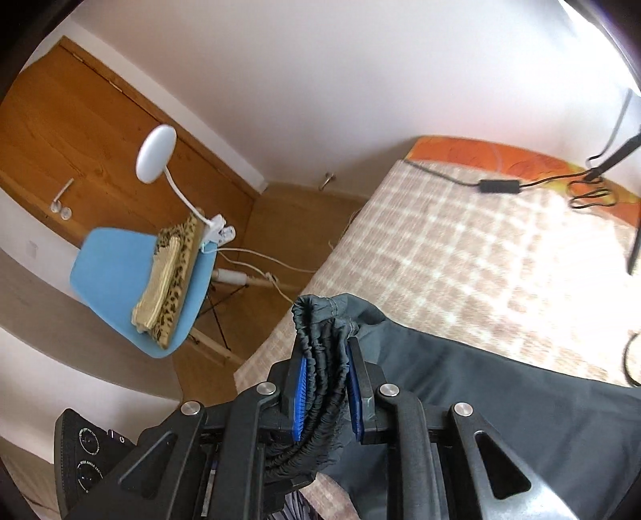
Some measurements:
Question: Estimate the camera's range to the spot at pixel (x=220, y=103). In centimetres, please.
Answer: about 78.1 cm

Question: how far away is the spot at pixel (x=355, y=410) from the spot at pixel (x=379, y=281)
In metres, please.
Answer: about 0.284 m

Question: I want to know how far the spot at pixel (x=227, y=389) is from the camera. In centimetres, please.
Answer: about 102.4 cm

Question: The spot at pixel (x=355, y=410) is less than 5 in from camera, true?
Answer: yep

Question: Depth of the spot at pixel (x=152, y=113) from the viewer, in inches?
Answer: about 32.4 in

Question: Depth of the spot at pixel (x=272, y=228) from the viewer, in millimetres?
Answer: about 1275 mm

